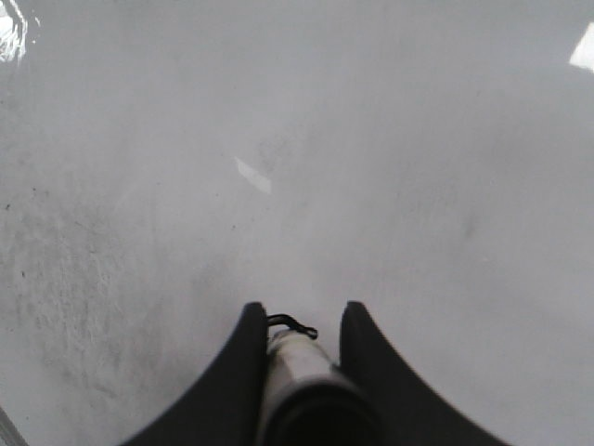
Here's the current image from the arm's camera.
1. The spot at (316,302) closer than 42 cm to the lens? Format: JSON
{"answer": true}
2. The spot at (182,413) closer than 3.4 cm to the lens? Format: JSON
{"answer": false}
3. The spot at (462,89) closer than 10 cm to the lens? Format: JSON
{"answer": false}
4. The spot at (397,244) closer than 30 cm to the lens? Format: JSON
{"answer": true}
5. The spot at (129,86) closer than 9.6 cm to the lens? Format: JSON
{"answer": false}
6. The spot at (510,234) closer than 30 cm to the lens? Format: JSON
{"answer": true}
